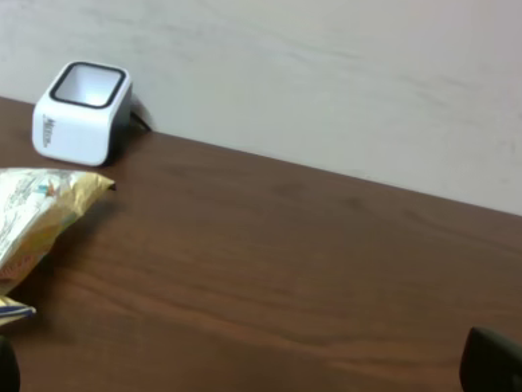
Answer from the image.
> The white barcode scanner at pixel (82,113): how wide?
10.7 centimeters.
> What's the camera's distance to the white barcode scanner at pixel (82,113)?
47.9 centimeters.
